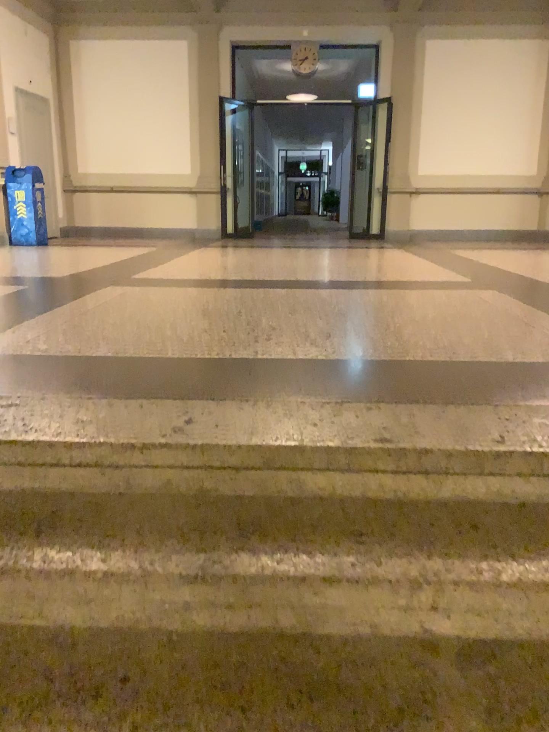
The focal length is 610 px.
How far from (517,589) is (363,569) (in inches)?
12.9

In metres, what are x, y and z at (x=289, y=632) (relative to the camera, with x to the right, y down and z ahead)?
(0.03, 0.59, 1.32)

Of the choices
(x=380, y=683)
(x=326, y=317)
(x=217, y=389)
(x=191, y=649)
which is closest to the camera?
(x=380, y=683)

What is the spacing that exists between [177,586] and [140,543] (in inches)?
6.3

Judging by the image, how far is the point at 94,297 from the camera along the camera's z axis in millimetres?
3781

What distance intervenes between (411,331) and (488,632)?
67.5 inches

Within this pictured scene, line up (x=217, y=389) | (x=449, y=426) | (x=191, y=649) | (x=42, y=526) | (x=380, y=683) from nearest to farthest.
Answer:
(x=380, y=683)
(x=191, y=649)
(x=42, y=526)
(x=449, y=426)
(x=217, y=389)

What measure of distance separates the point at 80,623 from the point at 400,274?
3.72 m

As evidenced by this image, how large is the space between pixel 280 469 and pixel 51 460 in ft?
1.98

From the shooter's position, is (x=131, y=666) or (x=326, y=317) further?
(x=326, y=317)

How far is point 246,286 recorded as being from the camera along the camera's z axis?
407 centimetres

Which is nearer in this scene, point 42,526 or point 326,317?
point 42,526

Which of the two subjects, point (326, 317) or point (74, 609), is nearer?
point (74, 609)

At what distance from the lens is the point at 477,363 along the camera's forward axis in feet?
7.67

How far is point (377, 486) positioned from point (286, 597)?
0.40m

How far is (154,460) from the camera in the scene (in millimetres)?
1572

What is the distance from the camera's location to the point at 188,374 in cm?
216

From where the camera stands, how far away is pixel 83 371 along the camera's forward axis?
2152 mm

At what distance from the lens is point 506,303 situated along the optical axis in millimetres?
3705

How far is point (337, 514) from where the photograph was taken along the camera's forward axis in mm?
1525

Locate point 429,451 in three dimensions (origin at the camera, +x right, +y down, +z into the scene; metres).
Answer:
(0.40, 0.24, 1.54)

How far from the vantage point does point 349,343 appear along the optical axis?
260 cm

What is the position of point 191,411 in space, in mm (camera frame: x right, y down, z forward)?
(-244, 161, 1814)
